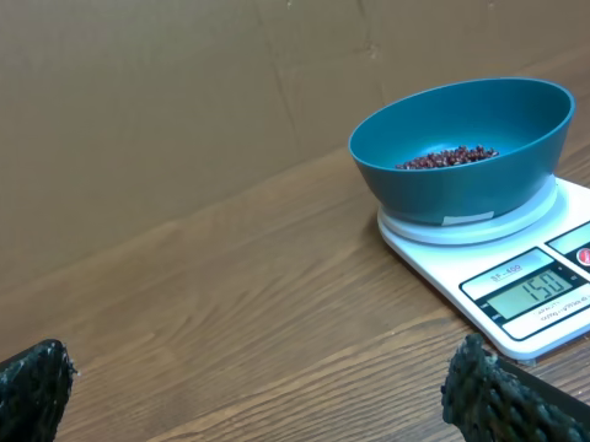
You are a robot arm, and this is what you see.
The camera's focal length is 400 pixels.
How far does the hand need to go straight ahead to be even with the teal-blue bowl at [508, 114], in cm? Approximately 29.5 cm.
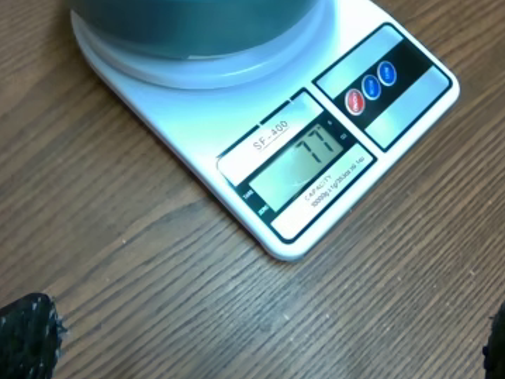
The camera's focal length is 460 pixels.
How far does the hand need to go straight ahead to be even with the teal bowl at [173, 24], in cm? Approximately 11.6 cm.
